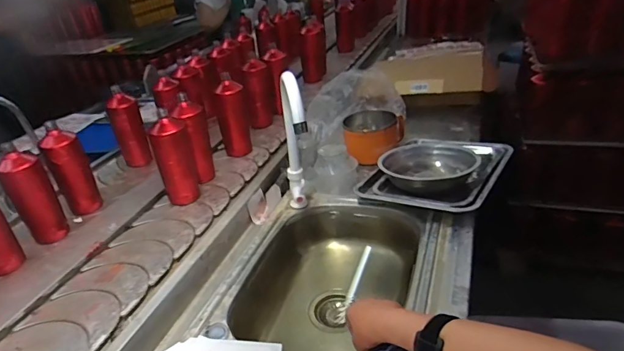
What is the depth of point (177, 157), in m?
0.903
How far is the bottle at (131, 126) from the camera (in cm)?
112.6
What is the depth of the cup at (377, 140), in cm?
103.5
